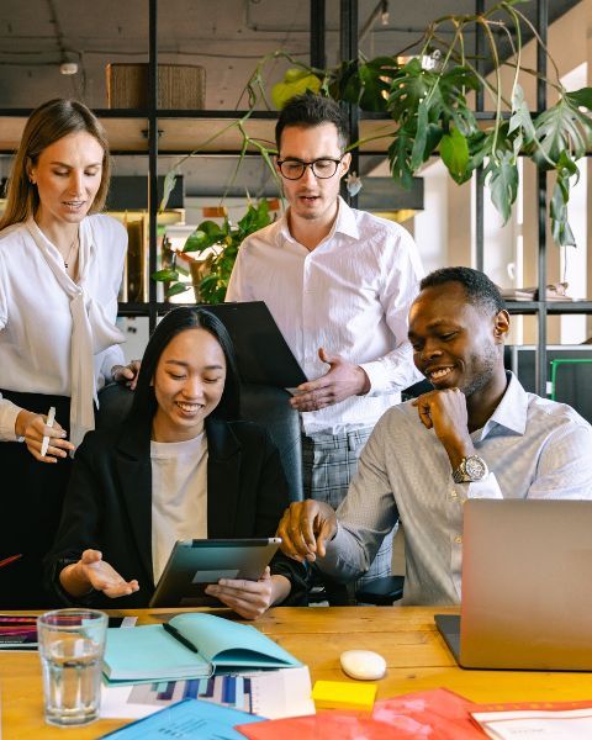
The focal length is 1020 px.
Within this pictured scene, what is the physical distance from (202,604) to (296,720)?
572 mm

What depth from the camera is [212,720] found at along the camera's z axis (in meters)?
1.14

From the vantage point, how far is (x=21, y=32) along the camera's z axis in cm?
778

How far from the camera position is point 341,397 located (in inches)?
90.8

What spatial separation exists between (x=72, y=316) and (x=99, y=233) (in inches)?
9.6

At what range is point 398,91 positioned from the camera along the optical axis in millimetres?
3178

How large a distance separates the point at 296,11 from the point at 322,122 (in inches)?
205

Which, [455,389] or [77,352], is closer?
[455,389]

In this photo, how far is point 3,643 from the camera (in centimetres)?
146

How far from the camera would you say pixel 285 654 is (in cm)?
138

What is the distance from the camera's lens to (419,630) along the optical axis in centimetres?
156

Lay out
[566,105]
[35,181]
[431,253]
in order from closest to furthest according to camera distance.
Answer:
1. [35,181]
2. [566,105]
3. [431,253]

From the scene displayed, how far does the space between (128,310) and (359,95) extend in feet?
3.32

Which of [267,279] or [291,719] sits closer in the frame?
[291,719]

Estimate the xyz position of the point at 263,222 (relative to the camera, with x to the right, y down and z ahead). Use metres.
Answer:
(-0.11, -0.48, 3.34)

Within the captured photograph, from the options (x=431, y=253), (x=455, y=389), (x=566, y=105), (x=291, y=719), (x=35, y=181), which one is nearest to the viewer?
(x=291, y=719)

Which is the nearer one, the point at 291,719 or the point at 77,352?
the point at 291,719

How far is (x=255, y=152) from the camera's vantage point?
423 cm

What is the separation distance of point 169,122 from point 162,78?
188mm

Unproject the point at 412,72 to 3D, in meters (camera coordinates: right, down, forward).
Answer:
(0.36, -0.92, 3.15)

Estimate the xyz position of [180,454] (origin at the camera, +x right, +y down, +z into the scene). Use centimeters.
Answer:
(-24, 17, 208)

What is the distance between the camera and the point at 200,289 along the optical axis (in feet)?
11.0

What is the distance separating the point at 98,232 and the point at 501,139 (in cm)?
149
